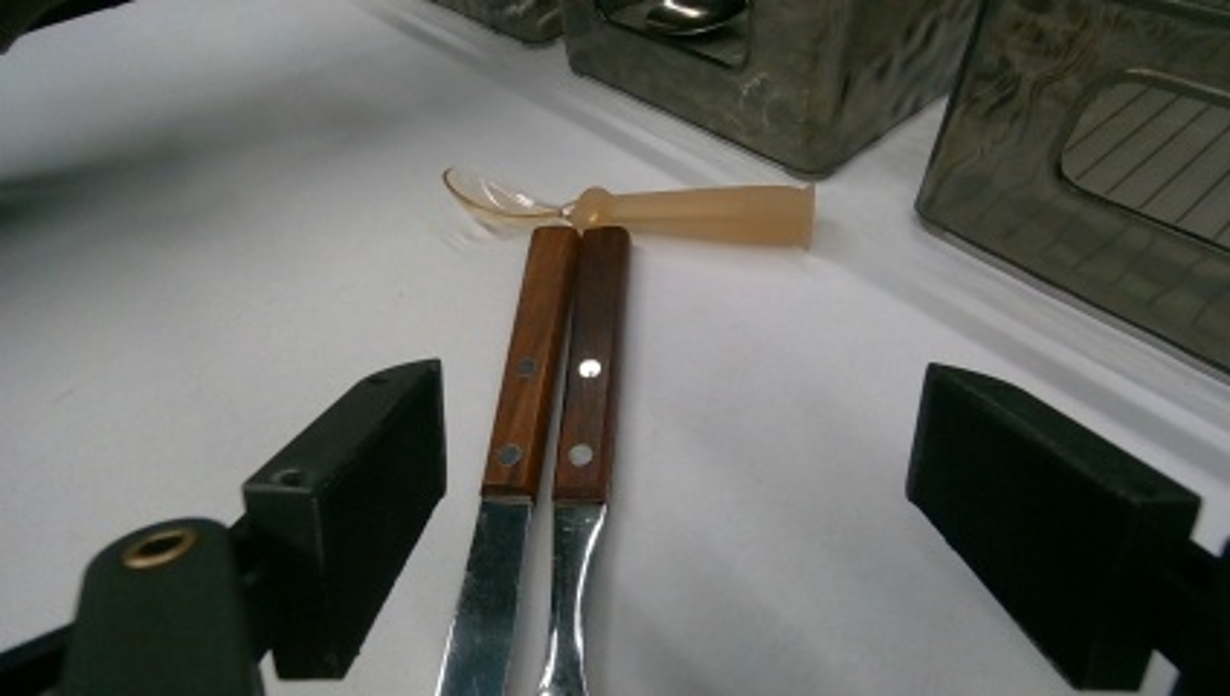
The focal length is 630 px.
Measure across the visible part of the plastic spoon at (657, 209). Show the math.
Real span ~ 13.0 cm
Opposite edges: (455, 199), (814, 217)
Span in pixels = sqrt((814 - 455)**2 + (217 - 199)**2) = 359 px
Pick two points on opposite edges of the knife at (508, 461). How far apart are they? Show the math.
Real span ~ 1.3 cm
Opposite edges: (489, 458), (540, 468)
Span in pixels = sqrt((540 - 489)**2 + (468 - 458)**2) = 52 px
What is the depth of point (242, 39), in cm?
38.5
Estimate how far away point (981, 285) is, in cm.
18.7
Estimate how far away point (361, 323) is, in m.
0.20
